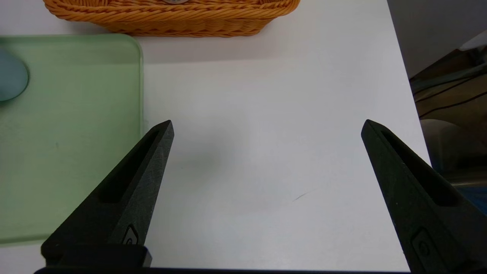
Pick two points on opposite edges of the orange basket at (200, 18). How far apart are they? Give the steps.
Real size ~ 24.6 cm
Edge pixels: (60, 18), (274, 18)
Apparent size = 274 - 60 = 214 px
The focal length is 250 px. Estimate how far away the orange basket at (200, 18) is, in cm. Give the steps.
Distance = focal length * real size / apparent size = 250 * 24.6 / 214 = 28.7 cm
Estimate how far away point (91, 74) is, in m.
0.340
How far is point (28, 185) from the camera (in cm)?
29.7
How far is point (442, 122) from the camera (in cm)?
126.0
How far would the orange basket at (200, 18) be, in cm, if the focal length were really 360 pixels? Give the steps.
Distance = focal length * real size / apparent size = 360 * 24.6 / 214 = 41.4 cm
